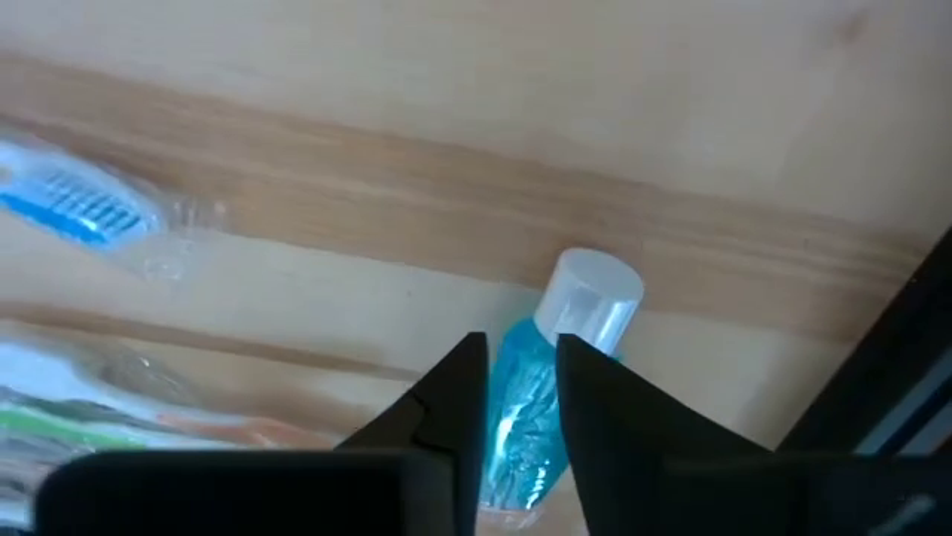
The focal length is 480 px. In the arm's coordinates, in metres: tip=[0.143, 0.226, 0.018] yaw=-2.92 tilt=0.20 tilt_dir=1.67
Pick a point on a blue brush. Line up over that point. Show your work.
Blue brush: pixel (61, 192)
Spot straight below the gripper: (514, 277)
Gap right in the picture ≈ -0.106 m
Gap up in the picture ≈ 0.031 m
Picture right, in the arm's axes = (cos(yaw), sin(yaw)) = (cos(-2.92), sin(-2.92)) = (-0.976, -0.220)
Picture up, in the arm's axes = (-sin(yaw), cos(yaw)) = (0.220, -0.976)
Move = gap right × picture right + gap up × picture up = -0.106 × (-0.976, -0.220) + 0.031 × (0.220, -0.976) = (0.110, -0.007) m
New position = tip + move = (0.143, 0.226) + (0.110, -0.007) = (0.253, 0.219) m
Distance to move = √(0.110² + (-0.007)²) = 0.110 m
Lined up before the move (within 0.02 m)? 0.110 ≥ 0.02, so no
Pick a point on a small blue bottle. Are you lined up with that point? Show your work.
Small blue bottle: pixel (592, 295)
Spot straight below the gripper: (514, 277)
Gap right in the picture ≈ 0.020 m
Gap up in the picture ≈ 0.002 m
Picture right, in the arm's axes = (cos(yaw), sin(yaw)) = (cos(-2.92), sin(-2.92)) = (-0.976, -0.220)
Picture up, in the arm's axes = (-sin(yaw), cos(yaw)) = (0.220, -0.976)
Move = gap right × picture right + gap up × picture up = 0.020 × (-0.976, -0.220) + 0.002 × (0.220, -0.976) = (-0.019, -0.006) m
New position = tip + move = (0.143, 0.226) + (-0.019, -0.006) = (0.124, 0.220) m
Distance to move = √((-0.019)² + (-0.006)²) = 0.01992 m
Lined up (within 0.02 m)? 0.01992 < 0.02, so yes
